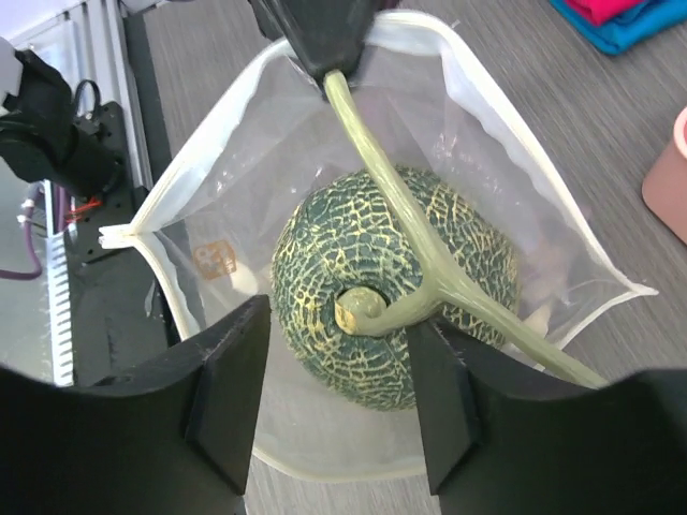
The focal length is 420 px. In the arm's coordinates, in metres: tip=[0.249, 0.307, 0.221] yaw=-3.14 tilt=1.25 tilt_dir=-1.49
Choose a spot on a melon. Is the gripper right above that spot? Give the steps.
Melon: pixel (397, 268)
Going straight down, the gripper lands at: (337, 307)
Error right in the picture ≈ 0.023 m
Error up in the picture ≈ 0.010 m
Picture right, in the arm's axes = (cos(yaw), sin(yaw)) = (cos(-3.14), sin(-3.14)) = (-1.000, -0.002)
Picture up, in the arm's axes = (-sin(yaw), cos(yaw)) = (0.002, -1.000)
Move = error right × picture right + error up × picture up = 0.023 × (-1.000, -0.002) + 0.010 × (0.002, -1.000) = (-0.023, -0.010) m
New position = tip + move = (0.249, 0.307) + (-0.023, -0.010) = (0.226, 0.297) m
Length of the move = √((-0.023)² + (-0.010)²) = 0.025 m
Lined up (within 0.02 m)? 0.025 ≥ 0.02, so no
